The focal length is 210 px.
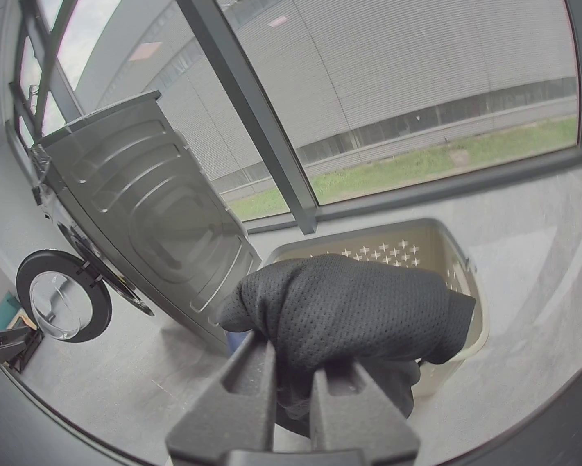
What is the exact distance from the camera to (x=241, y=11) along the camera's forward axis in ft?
1.733

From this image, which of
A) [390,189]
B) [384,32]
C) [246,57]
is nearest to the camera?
[384,32]

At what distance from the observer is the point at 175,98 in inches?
33.86

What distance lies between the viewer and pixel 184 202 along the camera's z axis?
57.8 centimetres

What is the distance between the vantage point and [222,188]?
123.0 cm

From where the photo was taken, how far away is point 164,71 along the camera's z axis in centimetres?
75.4

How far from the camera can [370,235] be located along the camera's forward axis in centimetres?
40.5

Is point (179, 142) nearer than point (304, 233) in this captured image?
Yes

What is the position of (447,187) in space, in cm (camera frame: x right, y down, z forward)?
(66.2, -17.3, 75.7)

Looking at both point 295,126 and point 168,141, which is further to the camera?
point 295,126

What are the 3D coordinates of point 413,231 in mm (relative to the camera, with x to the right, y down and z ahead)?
(227, 2, 367)

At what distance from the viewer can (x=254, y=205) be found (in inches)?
49.21

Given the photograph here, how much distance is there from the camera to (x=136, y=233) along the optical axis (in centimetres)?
44.8

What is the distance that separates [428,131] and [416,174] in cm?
20.0

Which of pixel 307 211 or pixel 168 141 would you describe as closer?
pixel 168 141

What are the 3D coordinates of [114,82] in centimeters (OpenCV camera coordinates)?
(-109.1, -87.9, 84.8)

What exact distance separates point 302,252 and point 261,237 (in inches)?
30.53

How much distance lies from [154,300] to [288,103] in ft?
2.762

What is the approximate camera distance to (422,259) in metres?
0.396

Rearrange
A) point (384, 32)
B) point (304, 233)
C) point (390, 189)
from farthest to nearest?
point (304, 233)
point (390, 189)
point (384, 32)

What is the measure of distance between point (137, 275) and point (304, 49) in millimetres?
897

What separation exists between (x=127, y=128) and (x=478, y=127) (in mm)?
1218

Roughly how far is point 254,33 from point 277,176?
1.949 ft
